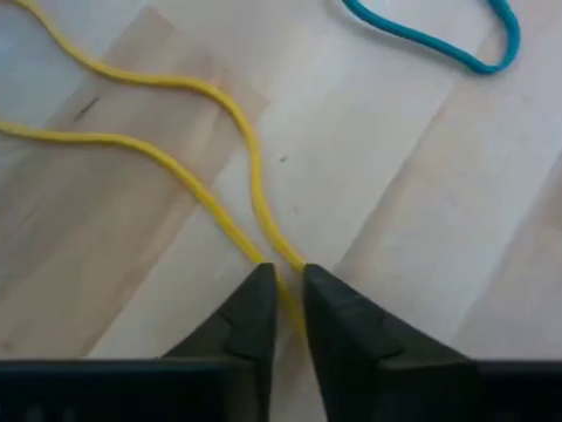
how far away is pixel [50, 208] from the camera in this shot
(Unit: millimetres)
It's roughly 95 millimetres from the lens.
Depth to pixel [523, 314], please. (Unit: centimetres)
I'd estimate 13.2 centimetres.
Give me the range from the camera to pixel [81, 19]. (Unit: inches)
Looks like 3.8 inches.
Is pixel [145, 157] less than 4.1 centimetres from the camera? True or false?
false
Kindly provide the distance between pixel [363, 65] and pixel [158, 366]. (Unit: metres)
Straight line: 0.111 metres.
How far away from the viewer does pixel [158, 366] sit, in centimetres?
3.4 centimetres or so.
